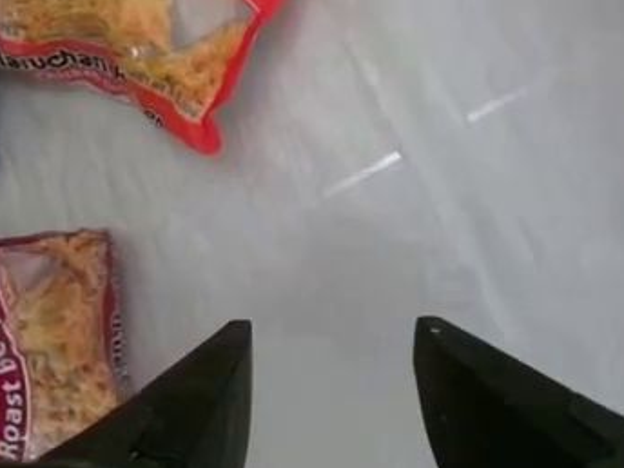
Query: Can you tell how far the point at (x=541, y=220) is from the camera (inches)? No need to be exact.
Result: The depth is 10 in.
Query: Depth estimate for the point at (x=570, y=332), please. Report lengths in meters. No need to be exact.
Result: Estimated at 0.24 m.
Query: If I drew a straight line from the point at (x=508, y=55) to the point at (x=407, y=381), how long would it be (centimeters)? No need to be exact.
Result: Roughly 14 cm.
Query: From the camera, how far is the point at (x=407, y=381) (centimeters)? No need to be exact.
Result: Somewhere near 25 cm.
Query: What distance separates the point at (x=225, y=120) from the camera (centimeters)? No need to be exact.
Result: 25 cm.
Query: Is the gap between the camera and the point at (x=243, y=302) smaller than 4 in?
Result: No
